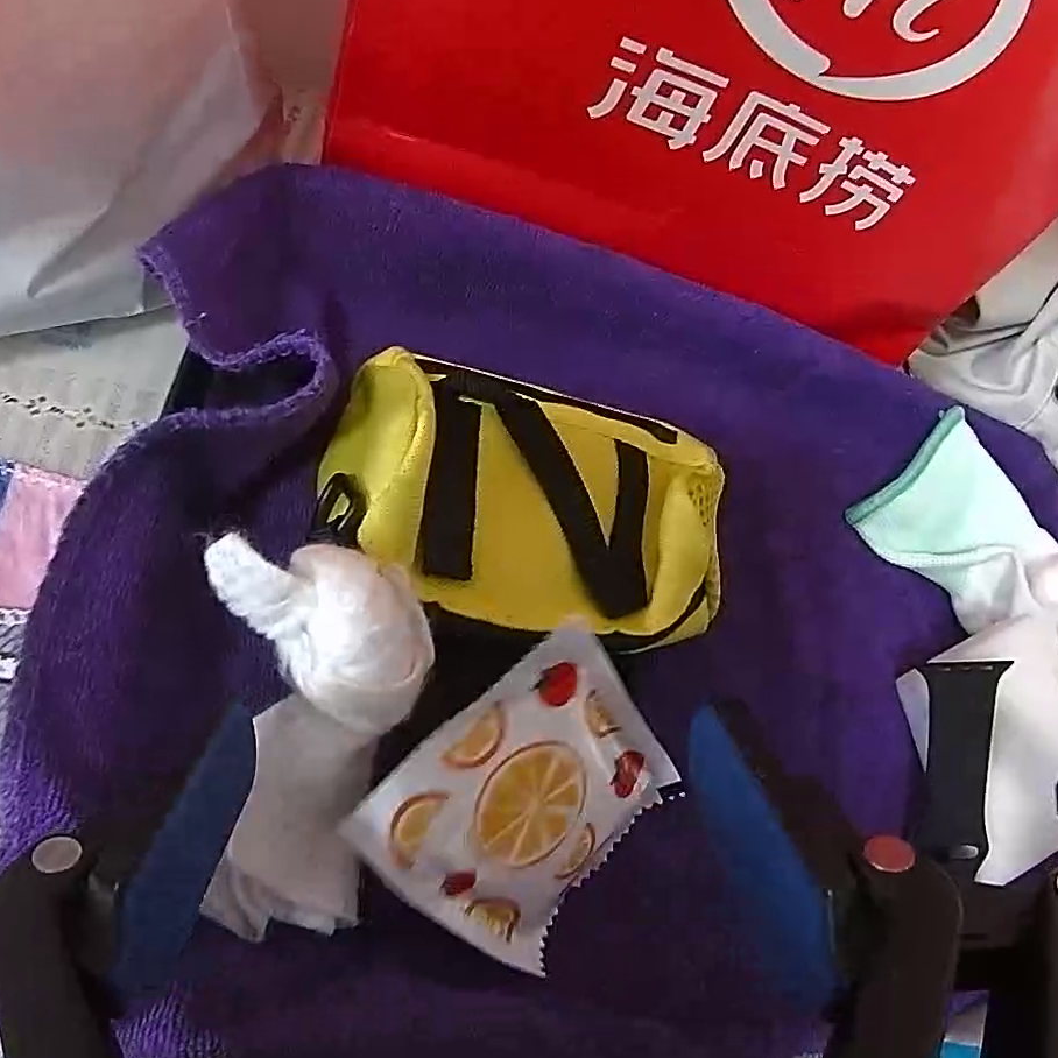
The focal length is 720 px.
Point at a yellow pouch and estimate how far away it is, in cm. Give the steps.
Location: (528, 517)
Endpoints: (322, 455), (719, 563)
Apparent size = sqrt((719 - 322)^2 + (563 - 455)^2) = 411 px
Actual size: about 10.3 cm
Distance = focal length * actual size / apparent size = 720 * 10.3 / 411 = 18.0 cm
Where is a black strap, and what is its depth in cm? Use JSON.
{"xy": [954, 748], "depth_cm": 17.6}
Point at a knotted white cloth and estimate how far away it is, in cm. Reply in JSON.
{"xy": [343, 635], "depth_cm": 12.7}
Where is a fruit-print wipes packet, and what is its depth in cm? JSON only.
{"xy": [520, 808], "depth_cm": 13.8}
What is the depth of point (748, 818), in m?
0.09
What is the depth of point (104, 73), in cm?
11.8
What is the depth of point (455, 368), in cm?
18.2
